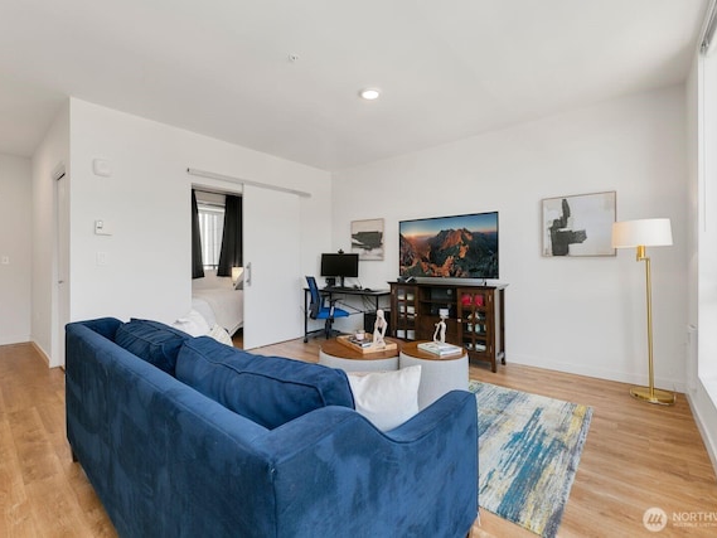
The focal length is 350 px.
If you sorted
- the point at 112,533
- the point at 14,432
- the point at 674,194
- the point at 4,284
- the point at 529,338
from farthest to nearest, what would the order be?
the point at 4,284 > the point at 529,338 > the point at 674,194 > the point at 14,432 > the point at 112,533

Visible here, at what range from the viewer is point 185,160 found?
12.7 ft

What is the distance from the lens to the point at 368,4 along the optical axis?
2.00 metres

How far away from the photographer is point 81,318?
3.14 metres

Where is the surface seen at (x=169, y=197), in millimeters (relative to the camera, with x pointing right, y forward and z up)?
(-1993, 3721, 756)

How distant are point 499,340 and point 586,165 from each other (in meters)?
1.91

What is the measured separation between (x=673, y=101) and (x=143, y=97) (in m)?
4.51

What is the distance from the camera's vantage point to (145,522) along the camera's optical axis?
1094 mm

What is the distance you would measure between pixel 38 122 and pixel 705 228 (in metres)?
5.86

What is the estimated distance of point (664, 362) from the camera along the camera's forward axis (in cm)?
303

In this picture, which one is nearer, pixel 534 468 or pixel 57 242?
pixel 534 468

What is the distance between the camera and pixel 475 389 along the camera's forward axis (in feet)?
9.95

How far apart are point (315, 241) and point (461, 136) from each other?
8.30 ft

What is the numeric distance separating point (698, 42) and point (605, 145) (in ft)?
3.29

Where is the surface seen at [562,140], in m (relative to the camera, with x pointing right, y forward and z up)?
(2.01, 3.50, 1.27)

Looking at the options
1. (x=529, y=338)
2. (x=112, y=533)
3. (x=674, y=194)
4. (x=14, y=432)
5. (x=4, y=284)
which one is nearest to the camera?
(x=112, y=533)

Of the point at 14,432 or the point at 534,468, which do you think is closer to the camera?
the point at 534,468

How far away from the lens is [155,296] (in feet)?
11.9

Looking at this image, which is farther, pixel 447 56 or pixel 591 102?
pixel 591 102

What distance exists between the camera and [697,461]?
197 cm

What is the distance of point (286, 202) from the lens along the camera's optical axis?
501 centimetres

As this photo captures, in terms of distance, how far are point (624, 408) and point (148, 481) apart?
3.09 metres

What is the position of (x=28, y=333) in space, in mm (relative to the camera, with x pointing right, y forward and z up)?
(-4564, 4868, -890)
